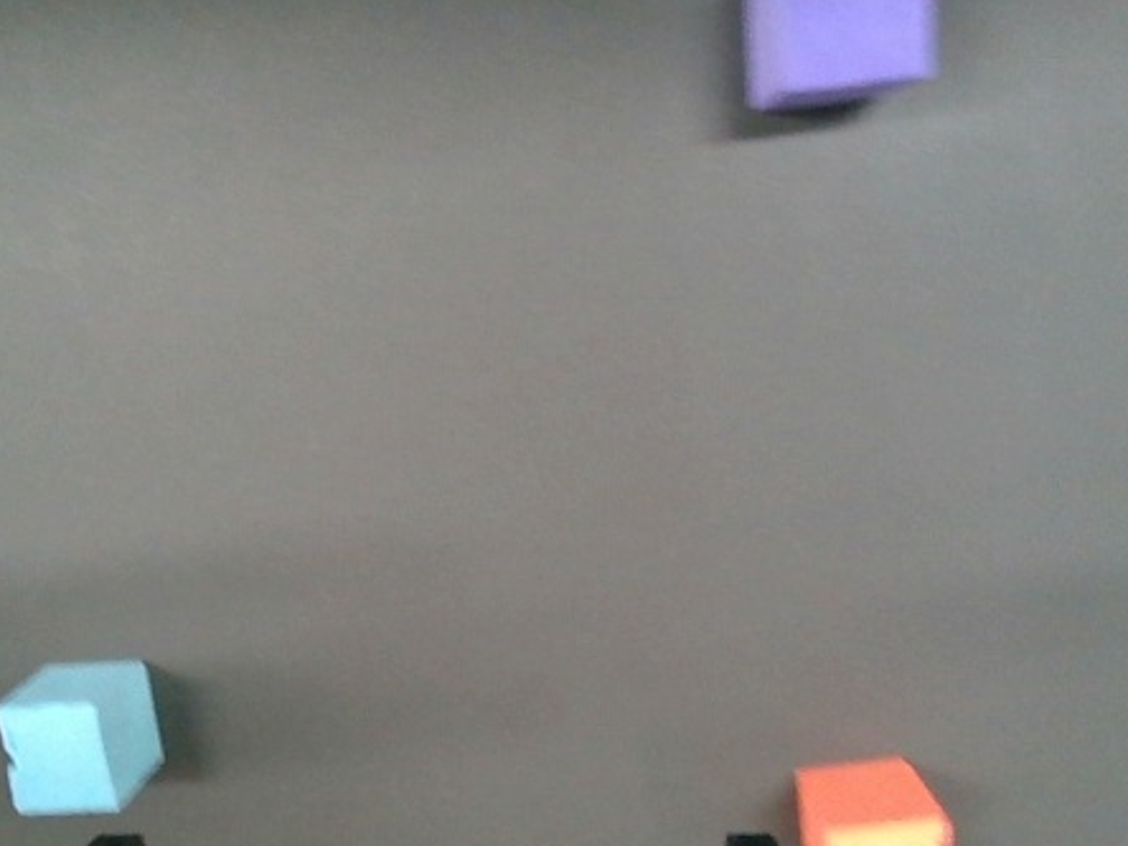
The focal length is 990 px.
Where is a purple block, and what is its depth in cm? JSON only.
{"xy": [839, 3], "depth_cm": 40.6}
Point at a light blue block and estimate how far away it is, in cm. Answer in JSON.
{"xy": [77, 722], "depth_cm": 51.3}
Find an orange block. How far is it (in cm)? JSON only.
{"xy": [877, 834], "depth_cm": 50.4}
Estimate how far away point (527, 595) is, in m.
0.540
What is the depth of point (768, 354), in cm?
49.9
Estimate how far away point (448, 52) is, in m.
0.471
